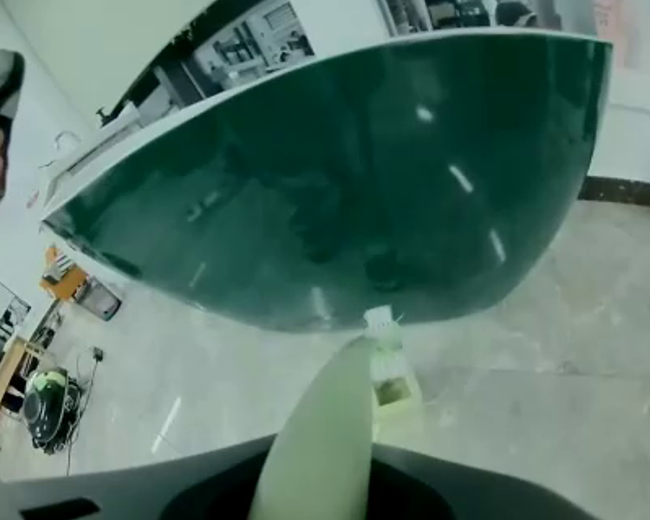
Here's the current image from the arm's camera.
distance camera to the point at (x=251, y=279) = 0.428 m
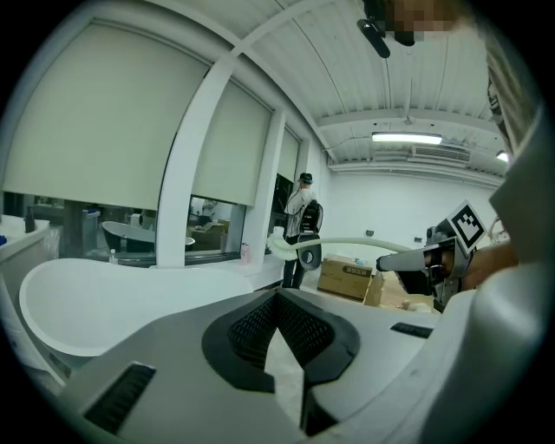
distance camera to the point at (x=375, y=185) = 2.687 m
